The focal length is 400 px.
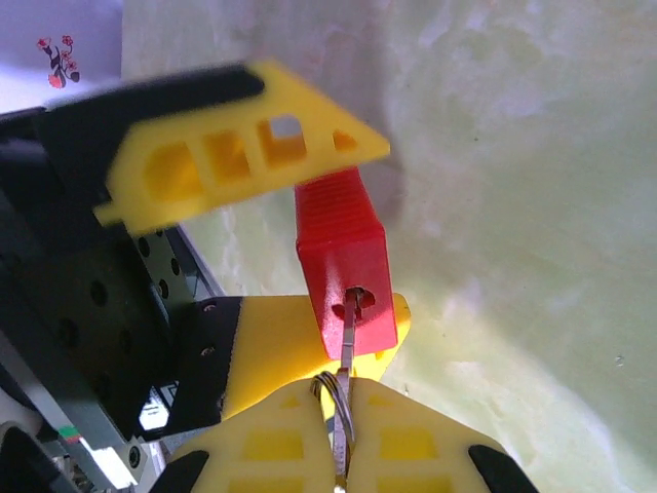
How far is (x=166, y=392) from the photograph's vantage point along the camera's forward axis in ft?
0.393

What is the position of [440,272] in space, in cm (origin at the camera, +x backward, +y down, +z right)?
(-12.8, 0.8, 3.5)

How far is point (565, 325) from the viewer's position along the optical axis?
3.89 inches

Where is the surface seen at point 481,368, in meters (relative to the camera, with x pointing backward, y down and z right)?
(-0.119, 0.036, 0.045)

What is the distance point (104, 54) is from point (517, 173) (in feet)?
2.059

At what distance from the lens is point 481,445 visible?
0.064 m

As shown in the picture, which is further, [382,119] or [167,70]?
[167,70]

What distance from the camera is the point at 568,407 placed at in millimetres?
100

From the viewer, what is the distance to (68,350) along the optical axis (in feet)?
0.273

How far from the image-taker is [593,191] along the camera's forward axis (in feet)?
0.301

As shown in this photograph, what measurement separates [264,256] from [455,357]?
5.00 inches

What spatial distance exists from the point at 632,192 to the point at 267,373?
100 mm

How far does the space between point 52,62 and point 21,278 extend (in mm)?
605

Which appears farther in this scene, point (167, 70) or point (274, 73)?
point (167, 70)

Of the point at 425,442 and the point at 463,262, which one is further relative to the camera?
the point at 463,262

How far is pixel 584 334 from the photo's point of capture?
9.6 cm

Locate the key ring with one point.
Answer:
(339,406)

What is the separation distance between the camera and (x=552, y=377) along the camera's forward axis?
0.102 meters
